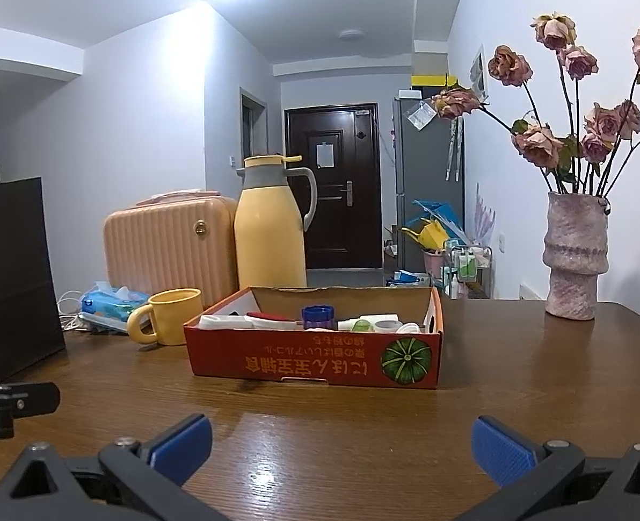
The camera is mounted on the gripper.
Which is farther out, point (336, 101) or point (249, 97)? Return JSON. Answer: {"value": "point (336, 101)"}
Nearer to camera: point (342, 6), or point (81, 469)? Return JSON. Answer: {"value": "point (81, 469)"}
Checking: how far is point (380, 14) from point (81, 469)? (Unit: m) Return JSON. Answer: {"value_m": 4.01}
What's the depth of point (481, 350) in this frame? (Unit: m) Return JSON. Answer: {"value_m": 0.54}
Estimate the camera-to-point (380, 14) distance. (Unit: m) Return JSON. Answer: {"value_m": 3.24}
